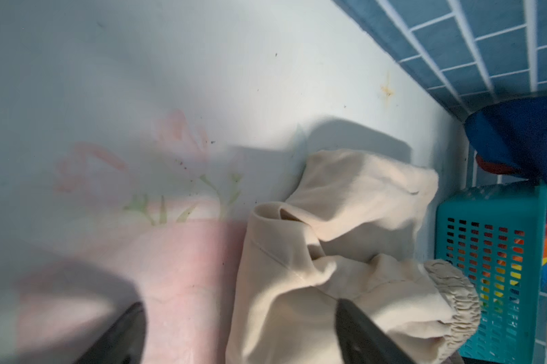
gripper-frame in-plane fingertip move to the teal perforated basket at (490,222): Right 13.7 inches, down 4.2 inches.
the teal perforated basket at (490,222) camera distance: 12.4 inches.
